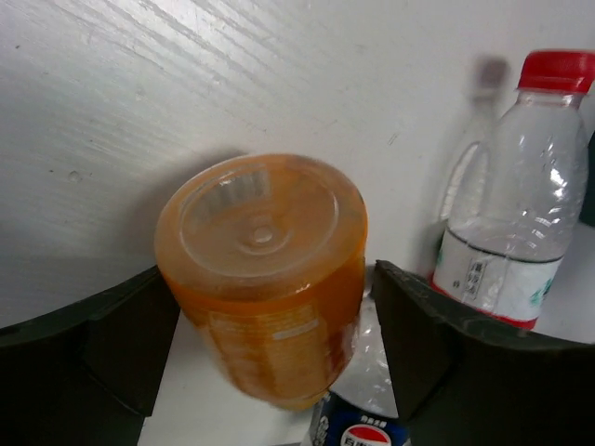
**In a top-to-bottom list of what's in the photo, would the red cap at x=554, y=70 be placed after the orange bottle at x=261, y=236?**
no

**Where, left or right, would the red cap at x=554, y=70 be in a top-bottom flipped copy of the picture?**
right

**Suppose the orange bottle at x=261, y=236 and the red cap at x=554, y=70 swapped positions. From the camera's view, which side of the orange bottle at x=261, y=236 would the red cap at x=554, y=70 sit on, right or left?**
left

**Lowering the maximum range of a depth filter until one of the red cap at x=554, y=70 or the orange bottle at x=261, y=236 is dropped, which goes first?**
the red cap

